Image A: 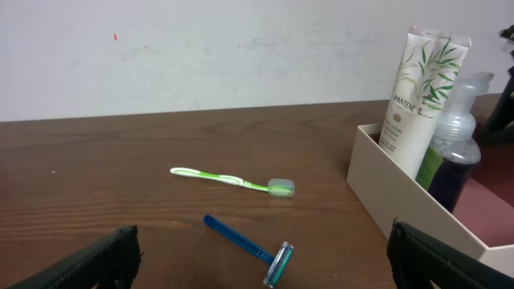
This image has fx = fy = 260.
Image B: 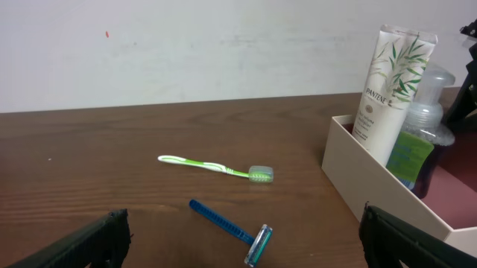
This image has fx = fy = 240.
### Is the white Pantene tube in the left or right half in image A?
Right

